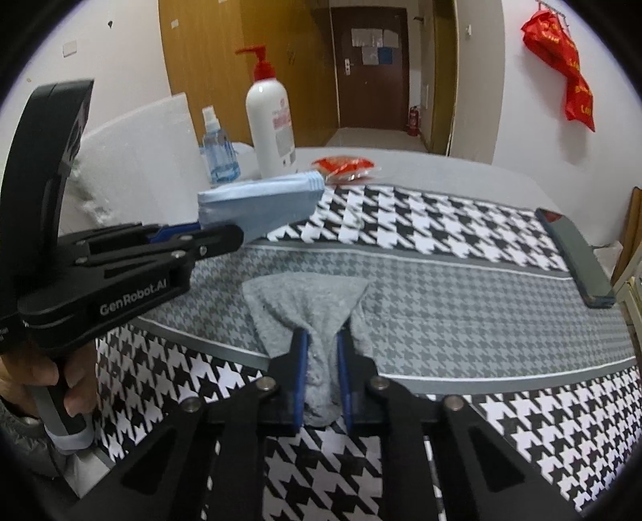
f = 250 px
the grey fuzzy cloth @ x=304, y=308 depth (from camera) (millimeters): 135
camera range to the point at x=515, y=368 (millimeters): 119
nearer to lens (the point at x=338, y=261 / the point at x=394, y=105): point at x=338, y=261
